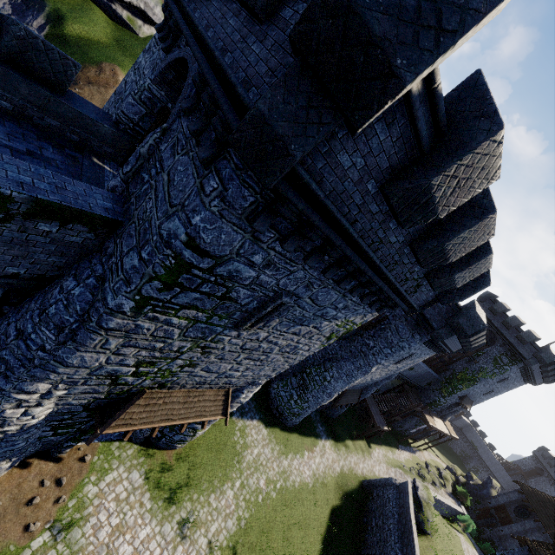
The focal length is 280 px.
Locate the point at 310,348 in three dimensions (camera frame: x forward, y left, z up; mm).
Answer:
(12398, -1492, -3158)

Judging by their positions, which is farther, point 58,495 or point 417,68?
point 58,495

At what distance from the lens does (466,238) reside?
6.53 metres

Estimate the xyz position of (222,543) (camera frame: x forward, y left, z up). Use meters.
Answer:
(14.27, 2.83, -13.67)

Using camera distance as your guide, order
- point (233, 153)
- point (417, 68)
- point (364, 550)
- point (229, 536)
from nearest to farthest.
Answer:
point (417, 68), point (233, 153), point (229, 536), point (364, 550)

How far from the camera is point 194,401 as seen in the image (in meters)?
11.5

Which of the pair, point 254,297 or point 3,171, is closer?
point 3,171

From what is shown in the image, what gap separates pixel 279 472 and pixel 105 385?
1687cm

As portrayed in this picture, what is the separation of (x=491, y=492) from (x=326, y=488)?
3327 centimetres

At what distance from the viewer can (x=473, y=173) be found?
4.66m

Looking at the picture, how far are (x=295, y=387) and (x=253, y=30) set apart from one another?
23.4 meters

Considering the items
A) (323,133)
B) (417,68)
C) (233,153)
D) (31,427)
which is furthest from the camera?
(31,427)

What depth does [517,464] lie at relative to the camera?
66000 mm

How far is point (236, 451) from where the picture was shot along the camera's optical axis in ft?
59.9

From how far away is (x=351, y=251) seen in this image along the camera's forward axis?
6484mm

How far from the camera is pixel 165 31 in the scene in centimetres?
873

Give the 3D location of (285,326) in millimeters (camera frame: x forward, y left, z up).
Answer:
(9562, -284, -1688)

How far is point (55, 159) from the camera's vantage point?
7.38m

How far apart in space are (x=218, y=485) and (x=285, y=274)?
1538 centimetres

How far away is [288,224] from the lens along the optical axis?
5.59 m

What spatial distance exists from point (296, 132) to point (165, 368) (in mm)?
8105

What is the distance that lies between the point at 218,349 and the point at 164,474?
980 centimetres

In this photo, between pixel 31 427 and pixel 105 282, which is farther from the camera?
pixel 31 427
